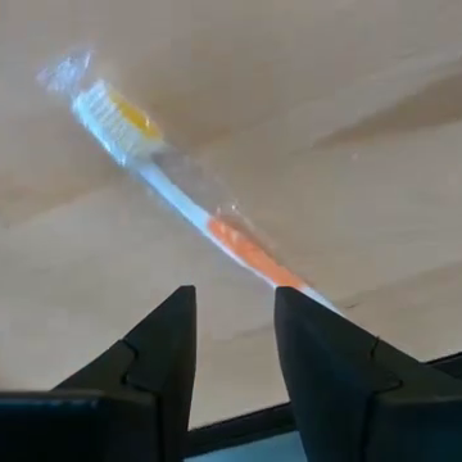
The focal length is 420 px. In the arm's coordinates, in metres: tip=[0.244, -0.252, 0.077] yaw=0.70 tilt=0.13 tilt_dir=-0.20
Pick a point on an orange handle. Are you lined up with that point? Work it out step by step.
Orange handle: at (253, 252)
Going straight down, the gripper lands at: (204, 205)
Error right in the image ≈ 0.021 m
Error up in the image ≈ -0.022 m
Image right, in the arm's axes = (cos(yaw), sin(yaw)) = (cos(0.70), sin(0.70)) = (0.765, 0.644)
Image up, in the arm's axes = (-sin(yaw), cos(yaw)) = (-0.644, 0.765)
Move = error right · image right + error up · image up = 0.021 · (0.765, 0.644) + (-0.022) · (-0.644, 0.765) = (0.030, -0.003) m
New position = tip + move = (0.244, -0.252) + (0.030, -0.003) = (0.274, -0.255) m
Distance to move = √(0.030² + (-0.003)²) = 0.030 m
Lined up (within 0.02 m)? 0.030 ≥ 0.02, so no
